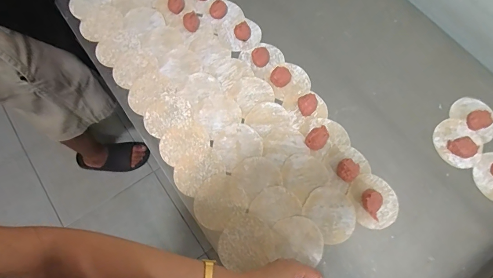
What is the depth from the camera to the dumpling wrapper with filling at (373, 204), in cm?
51.5
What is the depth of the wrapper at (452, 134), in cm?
56.0
